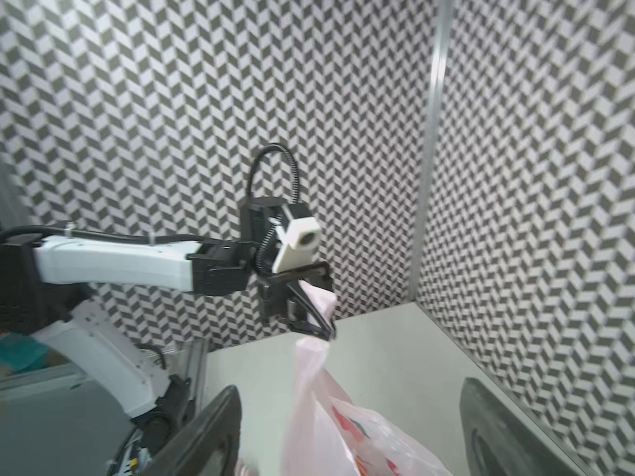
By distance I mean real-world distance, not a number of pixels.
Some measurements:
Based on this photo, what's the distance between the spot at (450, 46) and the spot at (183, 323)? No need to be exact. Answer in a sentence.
The distance from the spot at (450, 46) to the spot at (183, 323) is 102 centimetres.

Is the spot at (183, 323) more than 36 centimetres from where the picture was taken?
Yes.

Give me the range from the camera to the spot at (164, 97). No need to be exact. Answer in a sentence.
The spot at (164, 97) lies at roughly 62 centimetres from the camera.

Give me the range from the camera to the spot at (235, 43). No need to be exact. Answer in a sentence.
By my estimate, the spot at (235, 43) is 61 centimetres from the camera.

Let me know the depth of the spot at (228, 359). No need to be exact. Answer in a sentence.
The depth of the spot at (228, 359) is 76 centimetres.

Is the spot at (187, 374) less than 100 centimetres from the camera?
Yes.

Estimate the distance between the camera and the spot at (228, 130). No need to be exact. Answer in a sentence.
From the lens, the spot at (228, 130) is about 67 centimetres away.

